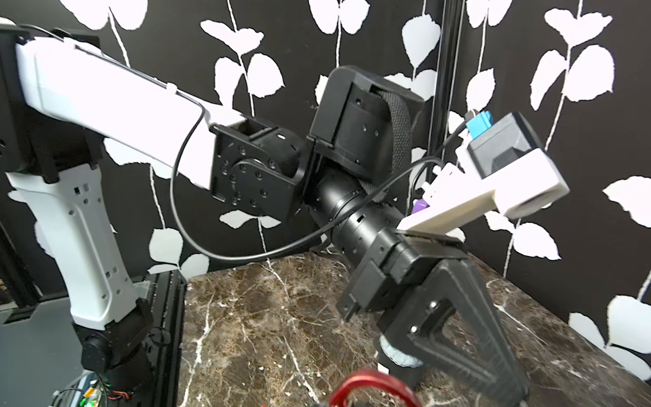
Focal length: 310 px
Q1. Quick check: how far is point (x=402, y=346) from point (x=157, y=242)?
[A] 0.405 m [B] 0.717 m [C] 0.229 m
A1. [B]

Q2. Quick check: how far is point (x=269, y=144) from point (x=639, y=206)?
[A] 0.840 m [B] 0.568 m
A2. [B]

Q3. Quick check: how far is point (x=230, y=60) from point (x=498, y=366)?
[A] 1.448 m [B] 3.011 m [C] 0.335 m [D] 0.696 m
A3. [D]

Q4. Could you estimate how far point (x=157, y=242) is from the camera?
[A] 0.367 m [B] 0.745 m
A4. [B]

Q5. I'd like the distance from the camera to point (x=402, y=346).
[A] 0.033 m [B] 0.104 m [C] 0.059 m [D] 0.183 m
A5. [D]

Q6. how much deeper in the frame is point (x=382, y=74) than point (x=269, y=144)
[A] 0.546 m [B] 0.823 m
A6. [A]

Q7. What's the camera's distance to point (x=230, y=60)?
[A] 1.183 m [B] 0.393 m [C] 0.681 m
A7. [C]

